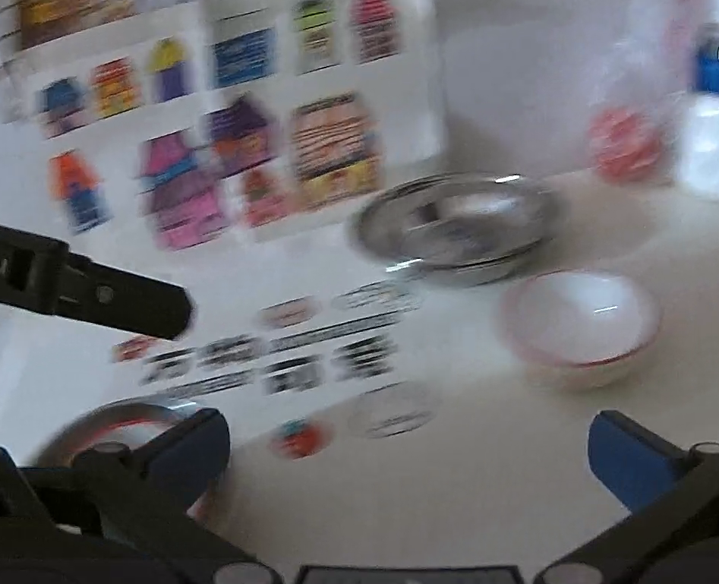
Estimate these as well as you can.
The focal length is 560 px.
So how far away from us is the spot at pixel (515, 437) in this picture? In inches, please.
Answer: 11.1 in.
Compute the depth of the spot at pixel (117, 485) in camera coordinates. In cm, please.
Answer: 7.9 cm.
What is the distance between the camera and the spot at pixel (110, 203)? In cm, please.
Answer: 48.6 cm.
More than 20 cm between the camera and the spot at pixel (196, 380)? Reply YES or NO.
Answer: YES.
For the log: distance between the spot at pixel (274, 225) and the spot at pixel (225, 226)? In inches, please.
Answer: 1.9 in.
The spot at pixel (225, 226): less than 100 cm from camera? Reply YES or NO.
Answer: YES.
